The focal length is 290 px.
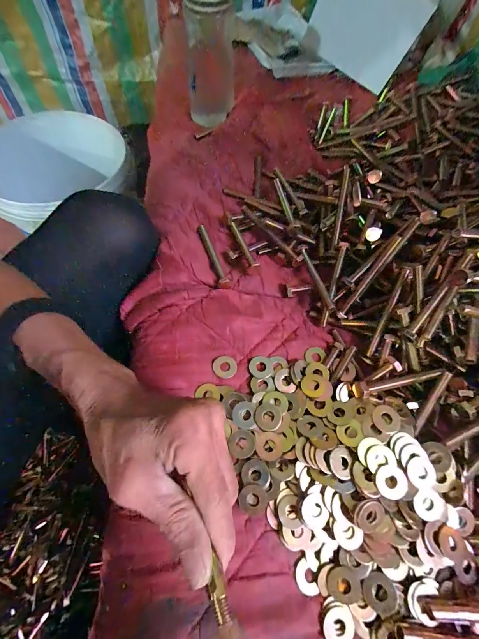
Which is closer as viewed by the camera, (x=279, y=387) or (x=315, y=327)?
(x=279, y=387)

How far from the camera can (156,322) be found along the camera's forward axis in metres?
0.32

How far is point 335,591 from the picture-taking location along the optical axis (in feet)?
0.75

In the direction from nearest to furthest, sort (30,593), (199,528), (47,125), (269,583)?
1. (199,528)
2. (269,583)
3. (30,593)
4. (47,125)

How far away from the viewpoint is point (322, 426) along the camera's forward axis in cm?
27.0

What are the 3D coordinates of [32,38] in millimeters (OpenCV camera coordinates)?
(-449, -609, 629)

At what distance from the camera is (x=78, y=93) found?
2.485 feet

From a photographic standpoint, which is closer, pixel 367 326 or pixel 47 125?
pixel 367 326

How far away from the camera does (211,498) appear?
0.16 metres

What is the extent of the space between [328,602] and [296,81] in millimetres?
726

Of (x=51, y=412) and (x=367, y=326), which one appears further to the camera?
(x=51, y=412)

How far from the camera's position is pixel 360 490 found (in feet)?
0.79

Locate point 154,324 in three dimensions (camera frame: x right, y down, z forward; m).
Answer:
(-0.093, 0.006, 0.320)

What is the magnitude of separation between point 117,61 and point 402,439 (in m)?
0.91

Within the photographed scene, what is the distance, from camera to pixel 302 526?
0.24 m

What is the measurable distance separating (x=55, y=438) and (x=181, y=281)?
477 mm

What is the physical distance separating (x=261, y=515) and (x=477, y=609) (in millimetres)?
169

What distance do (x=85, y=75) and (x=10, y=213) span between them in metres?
0.45

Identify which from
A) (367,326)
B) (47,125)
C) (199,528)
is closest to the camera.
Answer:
(199,528)

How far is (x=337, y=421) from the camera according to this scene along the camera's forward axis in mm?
270

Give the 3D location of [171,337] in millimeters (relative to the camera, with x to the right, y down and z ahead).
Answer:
(-73, 19, 312)

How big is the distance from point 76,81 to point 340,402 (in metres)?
0.99

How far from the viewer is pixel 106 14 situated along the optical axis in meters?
0.55
